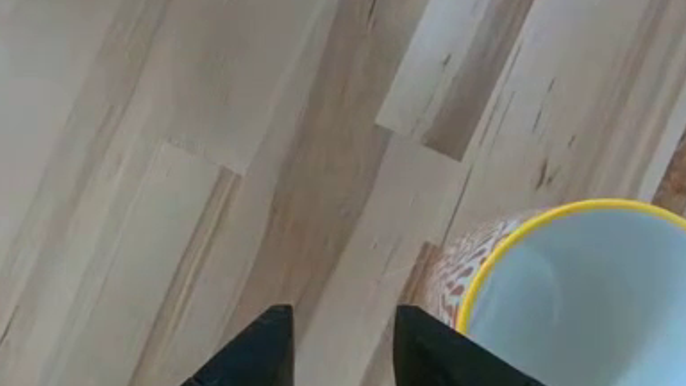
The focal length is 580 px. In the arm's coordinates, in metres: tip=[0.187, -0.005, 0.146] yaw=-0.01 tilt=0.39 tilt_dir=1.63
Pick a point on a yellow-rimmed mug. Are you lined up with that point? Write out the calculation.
Yellow-rimmed mug: pixel (610, 326)
Where the gripper would land: (332, 287)
Offset right in the picture ~ 0.128 m
Offset up in the picture ~ -0.019 m
Picture right, in the arm's axes = (cos(yaw), sin(yaw)) = (cos(-0.01), sin(-0.01)) = (1.000, -0.010)
Picture up, in the arm's axes = (-sin(yaw), cos(yaw)) = (0.010, 1.000)
Move = offset right * picture right + offset up * picture up = 0.128 * (1.000, -0.010) + (-0.019) * (0.010, 1.000) = (0.128, -0.020) m
Target = tip + move = (0.187, -0.005) + (0.128, -0.020) = (0.315, -0.025) m
Distance to move = sqrt(0.128**2 + (-0.020)**2) = 0.130 m
Lined up (within 0.02 m)? 0.130 >= 0.02, so no
